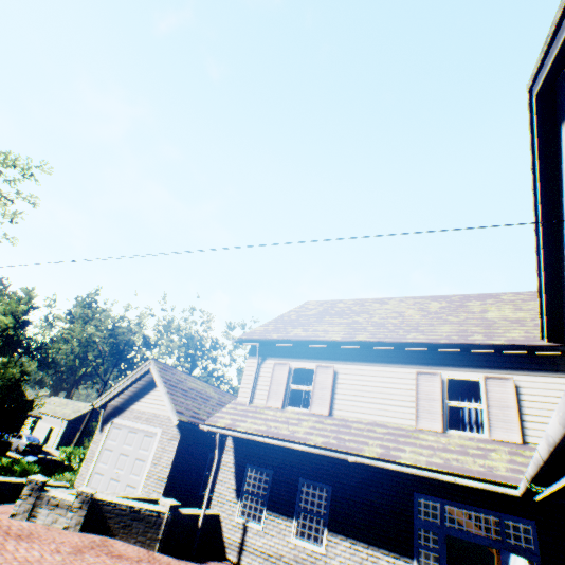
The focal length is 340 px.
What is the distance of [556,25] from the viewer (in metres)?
5.10

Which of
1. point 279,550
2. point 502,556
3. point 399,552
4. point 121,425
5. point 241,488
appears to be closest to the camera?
point 502,556

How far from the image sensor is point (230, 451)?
12130 mm

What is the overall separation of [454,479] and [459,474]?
0.26 metres

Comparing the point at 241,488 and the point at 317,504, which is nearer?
the point at 317,504

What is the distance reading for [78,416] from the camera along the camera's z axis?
4241 centimetres

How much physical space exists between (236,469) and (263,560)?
2.59m

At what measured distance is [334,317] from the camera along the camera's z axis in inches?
602

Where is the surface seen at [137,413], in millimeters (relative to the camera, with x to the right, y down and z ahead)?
(-6575, 5855, 15108)

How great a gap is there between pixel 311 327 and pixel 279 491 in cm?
594

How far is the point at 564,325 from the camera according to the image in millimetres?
9095

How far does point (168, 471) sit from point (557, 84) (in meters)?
16.3

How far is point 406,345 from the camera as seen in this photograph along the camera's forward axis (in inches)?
422

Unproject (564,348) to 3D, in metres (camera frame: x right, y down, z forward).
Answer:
(7.07, 1.65, 8.88)

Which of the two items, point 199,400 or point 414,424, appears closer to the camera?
point 414,424

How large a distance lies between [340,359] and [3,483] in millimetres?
13201

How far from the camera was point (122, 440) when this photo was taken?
1478 cm

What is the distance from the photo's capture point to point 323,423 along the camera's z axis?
35.0 feet

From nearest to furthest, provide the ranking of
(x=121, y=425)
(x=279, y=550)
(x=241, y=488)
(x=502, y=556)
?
1. (x=502, y=556)
2. (x=279, y=550)
3. (x=241, y=488)
4. (x=121, y=425)

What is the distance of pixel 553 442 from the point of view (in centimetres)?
224

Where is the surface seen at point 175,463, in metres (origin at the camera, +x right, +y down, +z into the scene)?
(-4.19, 7.00, 13.12)

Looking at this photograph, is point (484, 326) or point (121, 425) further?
point (121, 425)

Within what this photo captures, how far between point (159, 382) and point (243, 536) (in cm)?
684
